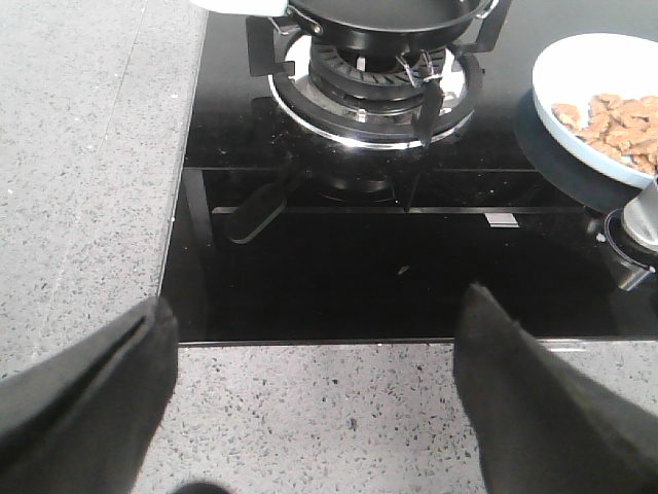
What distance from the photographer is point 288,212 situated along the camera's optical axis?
33.9 cm

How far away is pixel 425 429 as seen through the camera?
0.26 m

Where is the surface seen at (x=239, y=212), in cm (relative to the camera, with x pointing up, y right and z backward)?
(0.8, -6.1, -33.7)

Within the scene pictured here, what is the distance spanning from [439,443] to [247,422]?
9.8 centimetres

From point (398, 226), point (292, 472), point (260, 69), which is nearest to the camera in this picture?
point (292, 472)

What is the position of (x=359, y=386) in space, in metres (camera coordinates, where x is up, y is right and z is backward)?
(-0.087, 0.016, -0.272)

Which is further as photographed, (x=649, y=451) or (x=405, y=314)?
(x=405, y=314)

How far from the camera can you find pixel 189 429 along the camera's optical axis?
0.830 ft

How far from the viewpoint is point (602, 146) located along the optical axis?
0.38 meters

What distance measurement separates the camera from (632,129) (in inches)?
15.41

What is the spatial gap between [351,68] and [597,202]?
0.20 metres

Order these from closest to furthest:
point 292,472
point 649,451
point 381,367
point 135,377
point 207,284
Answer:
point 649,451
point 135,377
point 292,472
point 381,367
point 207,284

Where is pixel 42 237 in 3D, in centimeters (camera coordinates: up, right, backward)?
(-0.8, -17.9, -31.7)

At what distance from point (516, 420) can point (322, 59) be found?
342 millimetres

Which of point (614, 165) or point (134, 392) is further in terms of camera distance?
point (614, 165)

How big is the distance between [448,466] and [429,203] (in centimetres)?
16.8

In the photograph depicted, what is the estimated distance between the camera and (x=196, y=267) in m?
0.31

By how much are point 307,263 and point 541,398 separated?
0.779 ft

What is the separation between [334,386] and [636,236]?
0.711 ft

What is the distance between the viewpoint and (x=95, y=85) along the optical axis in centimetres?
40.9

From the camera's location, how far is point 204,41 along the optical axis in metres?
0.46

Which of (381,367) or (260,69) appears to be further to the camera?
(260,69)

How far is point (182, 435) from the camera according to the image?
25.1cm
